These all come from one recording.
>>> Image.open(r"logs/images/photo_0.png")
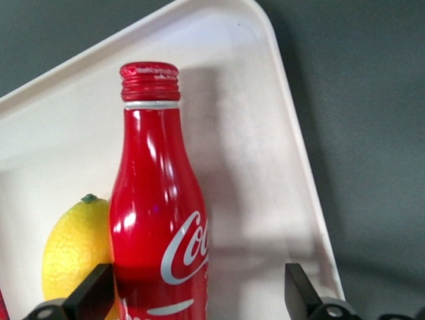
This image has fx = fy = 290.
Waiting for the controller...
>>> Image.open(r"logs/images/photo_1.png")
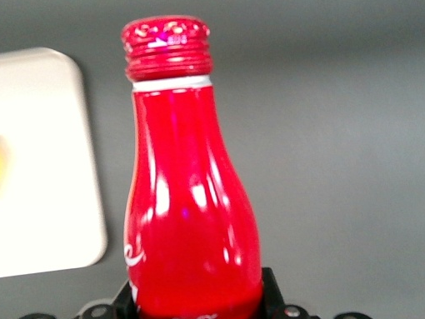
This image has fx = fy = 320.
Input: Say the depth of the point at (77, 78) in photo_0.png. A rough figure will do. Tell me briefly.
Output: 197 mm or so.
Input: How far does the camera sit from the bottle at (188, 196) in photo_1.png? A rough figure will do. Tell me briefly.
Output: 100 mm, roughly.
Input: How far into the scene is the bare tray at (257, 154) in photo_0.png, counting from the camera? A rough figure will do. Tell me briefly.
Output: Roughly 161 mm from the viewpoint.
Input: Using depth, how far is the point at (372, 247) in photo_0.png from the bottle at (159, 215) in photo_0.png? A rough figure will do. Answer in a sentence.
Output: It's about 109 mm.
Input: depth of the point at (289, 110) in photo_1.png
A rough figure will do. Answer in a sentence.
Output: It's roughly 392 mm from the lens.
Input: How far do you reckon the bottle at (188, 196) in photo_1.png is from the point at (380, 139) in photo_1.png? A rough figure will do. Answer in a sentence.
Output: They're about 359 mm apart.
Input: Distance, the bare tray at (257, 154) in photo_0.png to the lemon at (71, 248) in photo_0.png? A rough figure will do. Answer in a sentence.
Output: It comes to 108 mm.
